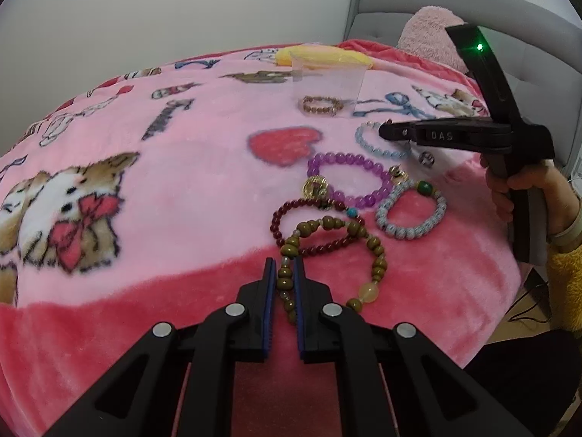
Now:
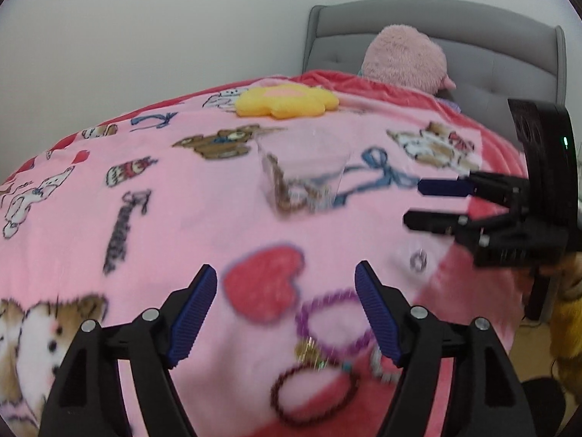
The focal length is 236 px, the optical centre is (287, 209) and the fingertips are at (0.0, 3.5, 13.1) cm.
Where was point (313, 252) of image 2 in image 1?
[331, 133]
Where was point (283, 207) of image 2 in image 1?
[309, 108]
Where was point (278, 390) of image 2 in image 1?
[281, 216]
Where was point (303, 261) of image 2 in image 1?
[321, 136]
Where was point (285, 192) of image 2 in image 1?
[312, 101]
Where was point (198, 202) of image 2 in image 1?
[236, 103]
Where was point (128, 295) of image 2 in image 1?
[162, 147]
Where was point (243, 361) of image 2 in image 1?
[255, 187]
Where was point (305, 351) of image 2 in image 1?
[312, 185]
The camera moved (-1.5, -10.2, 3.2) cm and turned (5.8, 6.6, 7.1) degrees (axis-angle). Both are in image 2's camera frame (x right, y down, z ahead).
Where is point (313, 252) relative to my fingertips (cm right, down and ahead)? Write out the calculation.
Same point in image 1: (331, 133)
Lens distortion: small
With the camera's turn undone = (331, 133) rotated by (-5.8, -6.6, -7.1) degrees = (295, 156)
Parallax in y = 156 - 252 = -96 px
Pixels from centre = 156 - 209 = -53 px
Depth = (focal length × move down - pixels from centre × move ahead) / parallax = (236 × (-10.2) - (-53) × 3.2) / (-96) = (-2407.2 - (-169.6)) / (-96) = -2237.6 / (-96) = 23.3 cm
Right of the camera = (x - centre x) × depth / focal length = (313 - 287) × 23.3 / 236 = 2.6 cm
Down from the camera = (y - centre y) × depth / focal length = (252 - 209) × 23.3 / 236 = 4.2 cm
Offset = (right, down, depth) - fingertips = (2.6, 4.2, 23.3) - (0.0, 3.5, 13.1) = (2.6, 0.7, 10.2) cm
Would the fingertips close on that exact spot? no
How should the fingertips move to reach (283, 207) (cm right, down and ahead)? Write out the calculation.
Same point in image 1: (309, 108)
Lens distortion: too large to triangulate
Estimated depth ≈ 26.0 cm
Right of the camera = (x - centre x) × depth / focal length = (283 - 287) × 26.0 / 236 = -0.4 cm
Down from the camera = (y - centre y) × depth / focal length = (207 - 209) × 26.0 / 236 = -0.2 cm
Offset = (right, down, depth) - fingertips = (-0.4, -0.2, 26.0) - (0.0, 3.5, 13.1) = (-0.4, -3.7, 12.9) cm
Would the fingertips close on that exact spot? no
